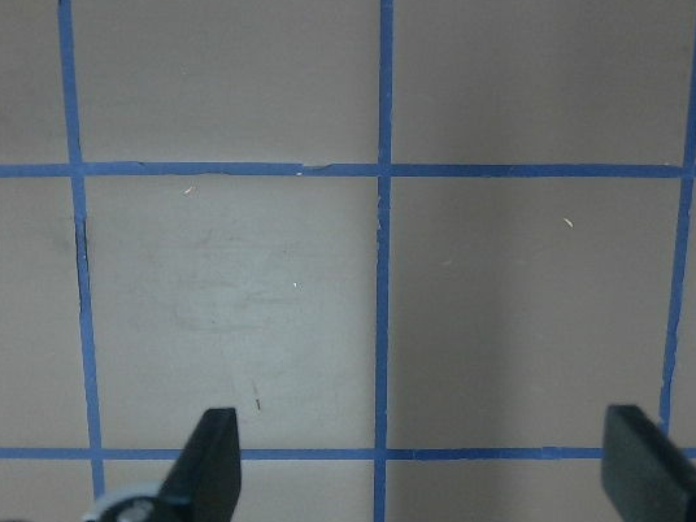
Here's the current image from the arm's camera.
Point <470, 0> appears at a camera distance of 453 millimeters.
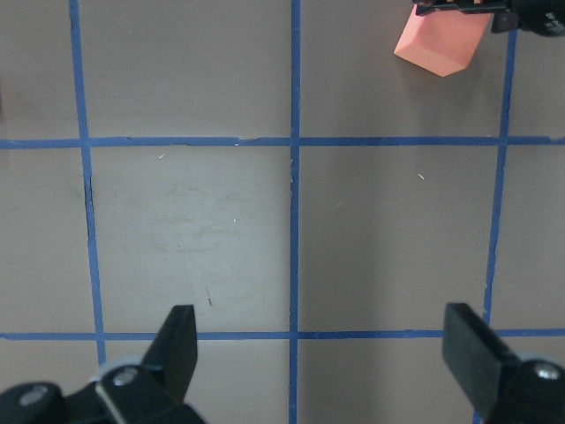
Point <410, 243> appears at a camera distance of 497 millimeters.
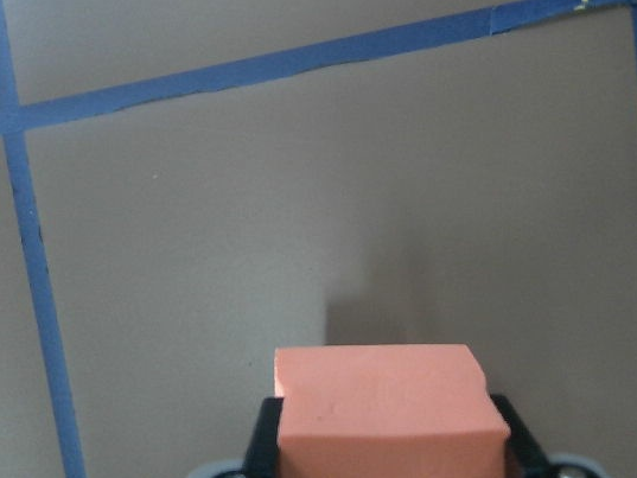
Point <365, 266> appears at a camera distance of 204 millimeters.
